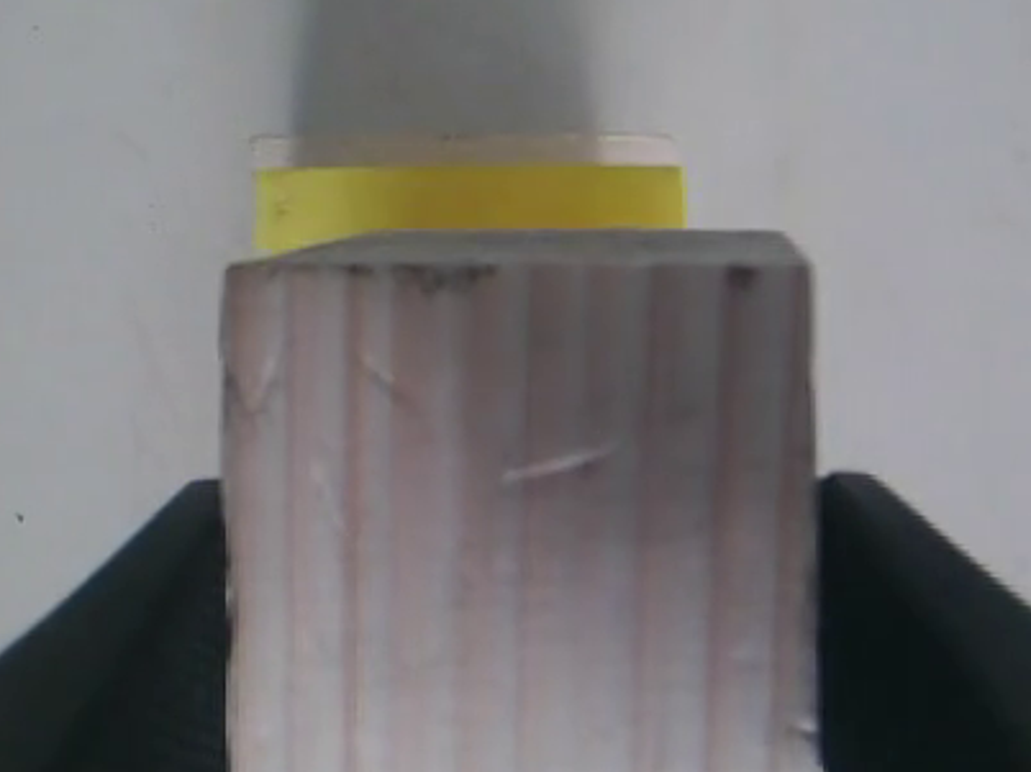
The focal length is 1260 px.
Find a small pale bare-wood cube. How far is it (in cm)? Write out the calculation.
Pixel: (521, 475)
Edges: (232, 560), (812, 555)
Apparent span = √((812 - 232)² + (560 - 555)²) = 580 px
Actual span ≈ 4.7 cm
Depth = focal length · actual span / apparent span = 1260 · 4.7 / 580 = 10.2 cm
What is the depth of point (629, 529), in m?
0.100
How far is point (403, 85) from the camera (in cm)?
31.5
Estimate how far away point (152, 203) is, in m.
0.308
